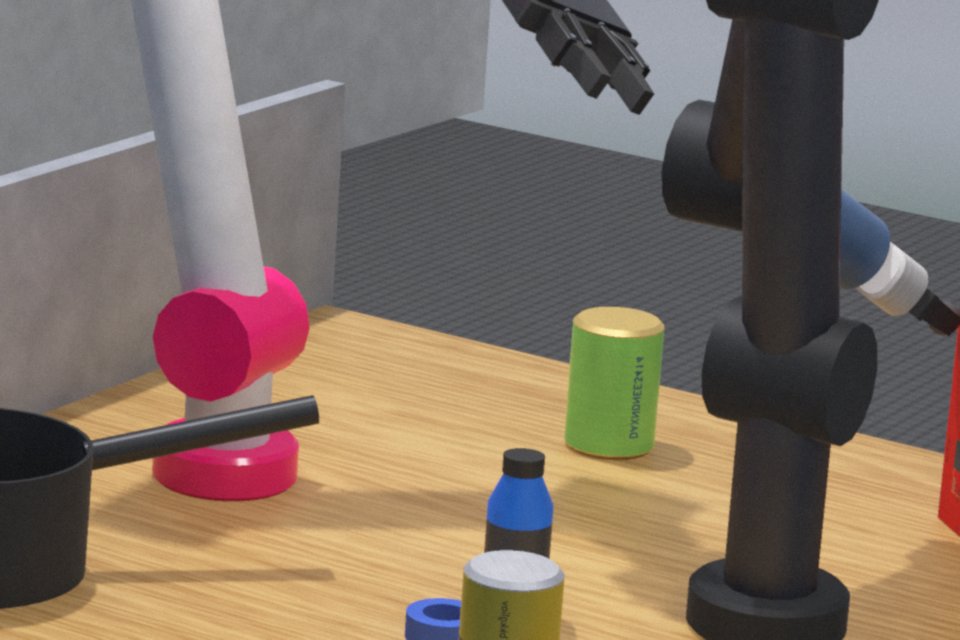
Q1. Which is the closer of the two, the spot at pixel (580,626) or the spot at pixel (938,338)?
A1. The spot at pixel (580,626)

Q2. The can near (614,383) vs the spot at pixel (109,632), which is nearer the lens?
A2. The spot at pixel (109,632)

Q3. Report the depth value at the spot at pixel (222,409).
A3. About 2.88 m

Q4. What's the depth of the spot at pixel (255,363) in this frame?
A4. About 2.85 m

